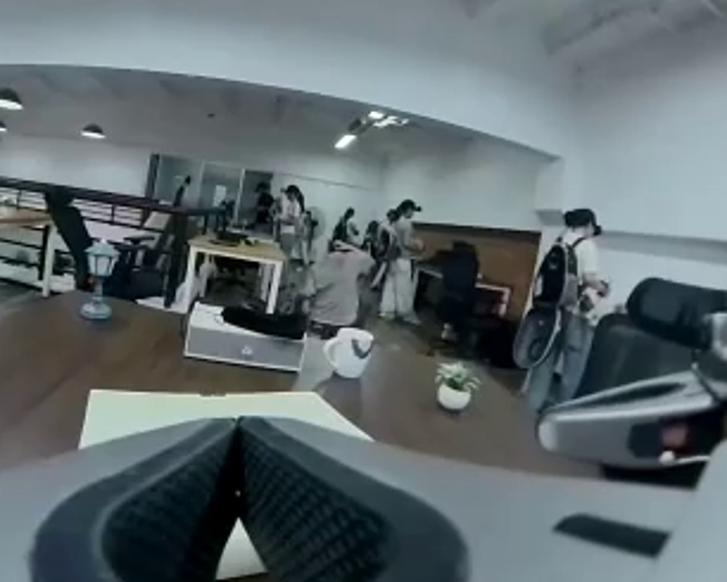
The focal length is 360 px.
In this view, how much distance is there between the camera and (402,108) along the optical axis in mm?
2871

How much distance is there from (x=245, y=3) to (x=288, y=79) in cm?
80.3

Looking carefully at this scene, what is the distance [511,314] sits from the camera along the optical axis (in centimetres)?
416.3

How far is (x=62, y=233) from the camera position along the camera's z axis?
5.383 ft

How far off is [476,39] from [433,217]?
2.479 m

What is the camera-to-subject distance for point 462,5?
112.46 inches

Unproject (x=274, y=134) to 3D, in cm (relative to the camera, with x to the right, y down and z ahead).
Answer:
(-111.6, -213.6, 446.8)

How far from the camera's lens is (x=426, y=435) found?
640 millimetres

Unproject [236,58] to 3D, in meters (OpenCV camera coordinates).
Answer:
(-0.922, -1.912, 2.410)

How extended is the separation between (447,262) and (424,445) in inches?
132.52

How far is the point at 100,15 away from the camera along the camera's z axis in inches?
76.58

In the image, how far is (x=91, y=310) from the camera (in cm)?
66.5

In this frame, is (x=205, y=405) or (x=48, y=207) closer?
(x=205, y=405)

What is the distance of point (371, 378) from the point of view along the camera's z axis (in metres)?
0.832

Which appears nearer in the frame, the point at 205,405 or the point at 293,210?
the point at 205,405

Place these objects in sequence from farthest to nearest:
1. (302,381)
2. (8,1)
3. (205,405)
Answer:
(8,1) → (302,381) → (205,405)

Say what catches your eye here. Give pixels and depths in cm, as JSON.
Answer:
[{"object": "pale box", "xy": [146, 416], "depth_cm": 36.5}]

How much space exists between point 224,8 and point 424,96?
1.873 m
